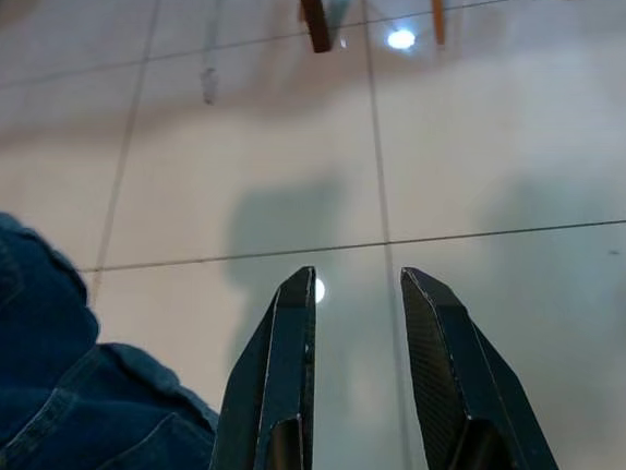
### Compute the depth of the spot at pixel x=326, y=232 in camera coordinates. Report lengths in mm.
820 mm from the camera.

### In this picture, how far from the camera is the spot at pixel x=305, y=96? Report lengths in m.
The camera is 0.950 m from the spot at pixel x=305, y=96.

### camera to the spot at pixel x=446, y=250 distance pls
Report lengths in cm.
76.9 cm, roughly.

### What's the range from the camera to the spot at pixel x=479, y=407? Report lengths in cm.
7.0 cm.

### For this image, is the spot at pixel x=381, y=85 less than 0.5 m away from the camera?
no

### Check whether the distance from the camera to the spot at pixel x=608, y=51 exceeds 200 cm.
no

